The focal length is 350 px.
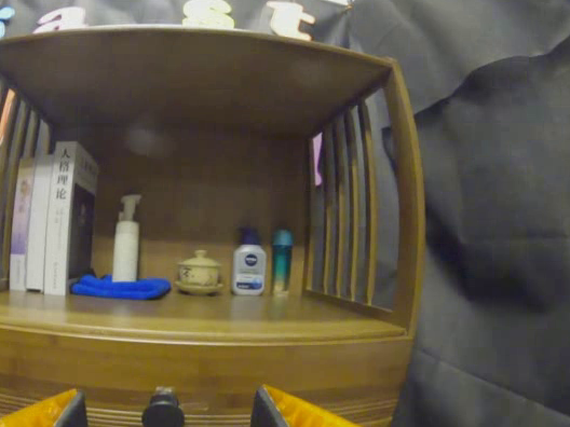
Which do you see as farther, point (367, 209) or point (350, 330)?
point (367, 209)

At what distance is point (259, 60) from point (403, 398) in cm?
97.8

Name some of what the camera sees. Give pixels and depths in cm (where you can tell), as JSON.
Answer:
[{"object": "little round knob", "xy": [164, 412], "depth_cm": 22.6}, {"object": "big wooden cabinet", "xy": [168, 317]}]

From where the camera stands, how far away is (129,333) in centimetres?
27.1

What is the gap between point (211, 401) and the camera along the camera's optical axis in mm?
275

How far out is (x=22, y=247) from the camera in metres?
0.404

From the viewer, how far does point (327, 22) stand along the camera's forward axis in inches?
51.11

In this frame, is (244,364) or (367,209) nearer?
(244,364)

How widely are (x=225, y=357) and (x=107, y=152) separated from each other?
0.528m

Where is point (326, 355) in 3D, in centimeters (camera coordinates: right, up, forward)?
(4.9, -15.5, 31.7)

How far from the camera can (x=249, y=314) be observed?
16.85 inches

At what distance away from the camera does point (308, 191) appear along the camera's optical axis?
28.04 inches

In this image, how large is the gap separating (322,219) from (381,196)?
46.8 centimetres

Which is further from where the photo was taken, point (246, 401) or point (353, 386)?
point (353, 386)

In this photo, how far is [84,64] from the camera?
1.249ft

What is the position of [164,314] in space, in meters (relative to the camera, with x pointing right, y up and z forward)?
(-0.136, -0.134, 0.370)

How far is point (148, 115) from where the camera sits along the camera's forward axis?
0.586 m

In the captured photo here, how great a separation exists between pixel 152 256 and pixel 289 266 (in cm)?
26.7
